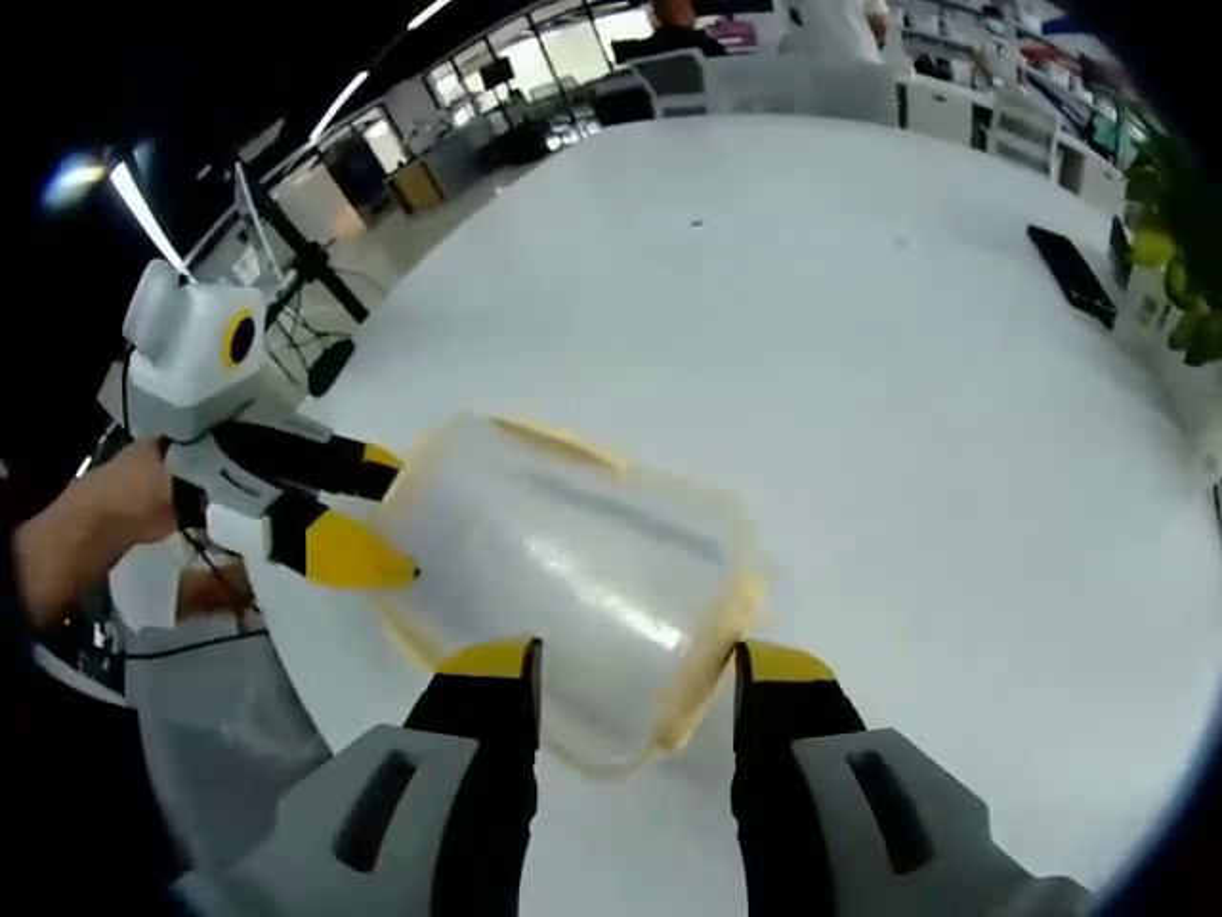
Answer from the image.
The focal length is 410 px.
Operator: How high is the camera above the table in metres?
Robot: 0.197 meters.
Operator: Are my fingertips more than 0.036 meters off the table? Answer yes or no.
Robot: Yes.
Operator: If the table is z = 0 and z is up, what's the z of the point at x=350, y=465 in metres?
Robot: 0.090 meters.
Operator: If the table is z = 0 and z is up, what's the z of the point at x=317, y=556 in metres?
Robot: 0.116 meters.
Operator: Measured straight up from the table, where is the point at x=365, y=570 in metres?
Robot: 0.099 meters.
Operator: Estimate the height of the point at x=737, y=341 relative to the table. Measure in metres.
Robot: 0.000 meters.
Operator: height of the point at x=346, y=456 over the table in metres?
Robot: 0.094 meters.
